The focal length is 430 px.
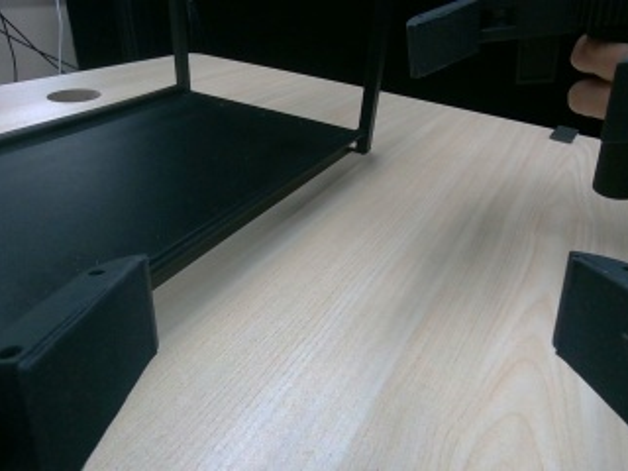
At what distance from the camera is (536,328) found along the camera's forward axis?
0.22 m

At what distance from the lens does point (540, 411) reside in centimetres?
17.4

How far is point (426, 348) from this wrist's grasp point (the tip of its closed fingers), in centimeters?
10.6

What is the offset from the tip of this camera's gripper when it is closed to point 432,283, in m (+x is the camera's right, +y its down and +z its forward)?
(0.056, 0.020, 0.128)

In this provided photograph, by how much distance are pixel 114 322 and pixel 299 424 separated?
107 mm

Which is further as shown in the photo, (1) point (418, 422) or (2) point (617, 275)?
(1) point (418, 422)

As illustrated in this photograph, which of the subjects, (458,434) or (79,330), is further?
(458,434)

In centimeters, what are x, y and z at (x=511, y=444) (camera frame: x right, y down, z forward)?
(7.5, 8.0, 16.0)

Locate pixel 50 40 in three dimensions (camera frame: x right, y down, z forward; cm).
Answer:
(-95.4, -70.6, 154.4)

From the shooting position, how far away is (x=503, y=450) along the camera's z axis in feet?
0.52

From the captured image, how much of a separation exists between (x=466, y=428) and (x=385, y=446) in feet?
0.11

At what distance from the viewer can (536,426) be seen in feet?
0.55

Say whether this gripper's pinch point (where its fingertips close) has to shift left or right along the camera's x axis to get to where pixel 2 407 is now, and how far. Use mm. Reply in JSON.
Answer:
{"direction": "left", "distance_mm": 51}

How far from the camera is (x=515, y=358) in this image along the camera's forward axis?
0.20 m

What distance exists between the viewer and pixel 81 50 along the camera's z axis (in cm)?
152.8

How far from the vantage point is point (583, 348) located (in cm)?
8.2

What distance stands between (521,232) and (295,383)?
0.653 ft

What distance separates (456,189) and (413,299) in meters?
0.15

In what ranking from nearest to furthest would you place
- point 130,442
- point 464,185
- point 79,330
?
point 79,330, point 130,442, point 464,185

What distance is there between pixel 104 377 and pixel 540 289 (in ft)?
0.78

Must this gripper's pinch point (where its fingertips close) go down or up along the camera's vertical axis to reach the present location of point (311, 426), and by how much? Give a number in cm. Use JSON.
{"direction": "down", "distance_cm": 6.5}

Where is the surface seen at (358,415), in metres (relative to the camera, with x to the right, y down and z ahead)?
(0.017, 0.070, 0.166)

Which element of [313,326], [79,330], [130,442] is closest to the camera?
[79,330]

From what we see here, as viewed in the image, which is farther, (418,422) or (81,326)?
(418,422)

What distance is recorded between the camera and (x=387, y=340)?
20.2cm

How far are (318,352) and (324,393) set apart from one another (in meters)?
0.02

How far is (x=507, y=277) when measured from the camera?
25.2 cm
